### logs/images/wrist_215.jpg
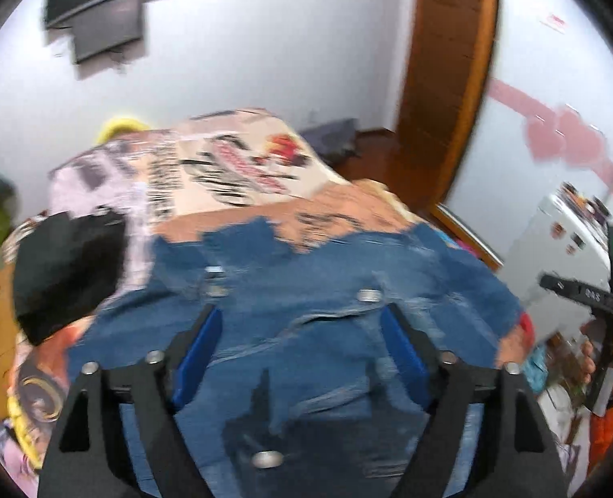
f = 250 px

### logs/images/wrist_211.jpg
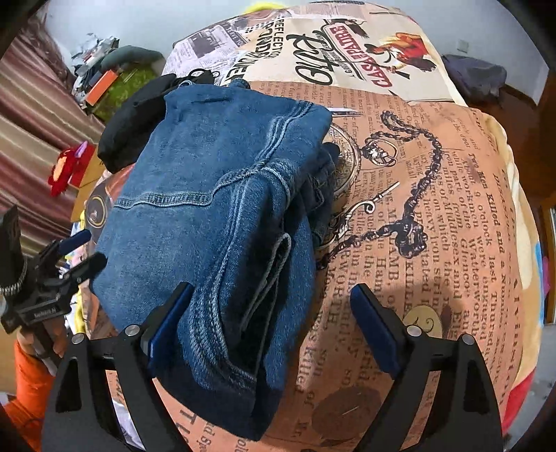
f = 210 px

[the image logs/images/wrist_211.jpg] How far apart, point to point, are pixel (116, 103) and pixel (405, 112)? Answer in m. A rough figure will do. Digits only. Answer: 1.73
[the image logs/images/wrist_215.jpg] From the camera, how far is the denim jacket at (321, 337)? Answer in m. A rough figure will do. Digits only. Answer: 0.23
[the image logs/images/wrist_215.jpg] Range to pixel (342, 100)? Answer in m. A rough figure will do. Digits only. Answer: 1.64
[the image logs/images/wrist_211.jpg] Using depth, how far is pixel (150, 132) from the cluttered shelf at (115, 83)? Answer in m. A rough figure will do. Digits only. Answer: 1.34
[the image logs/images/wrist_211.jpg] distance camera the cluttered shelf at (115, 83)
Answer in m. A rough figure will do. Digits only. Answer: 0.92
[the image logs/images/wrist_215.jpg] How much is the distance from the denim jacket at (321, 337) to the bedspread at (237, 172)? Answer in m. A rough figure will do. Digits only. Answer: 0.45
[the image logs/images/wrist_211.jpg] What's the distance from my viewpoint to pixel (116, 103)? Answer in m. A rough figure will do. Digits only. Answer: 1.05
